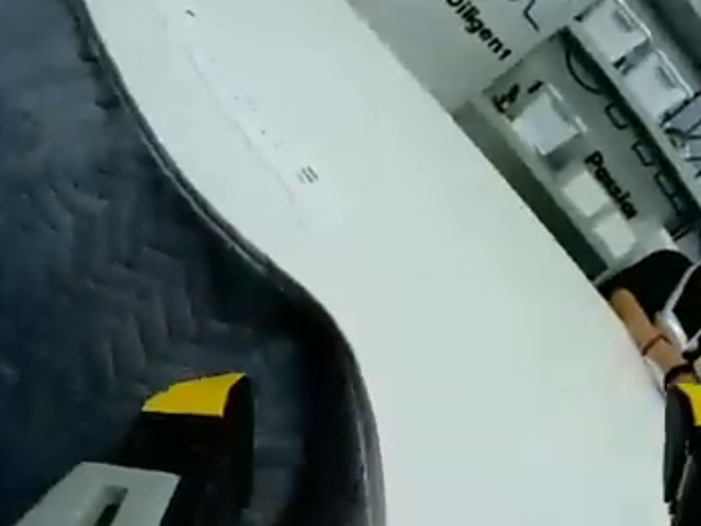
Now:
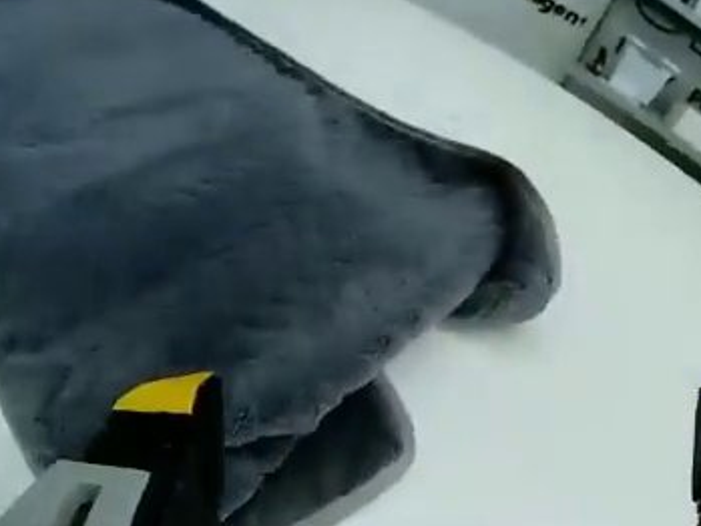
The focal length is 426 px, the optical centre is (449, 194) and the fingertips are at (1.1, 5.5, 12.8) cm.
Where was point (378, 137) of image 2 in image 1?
[161, 216]
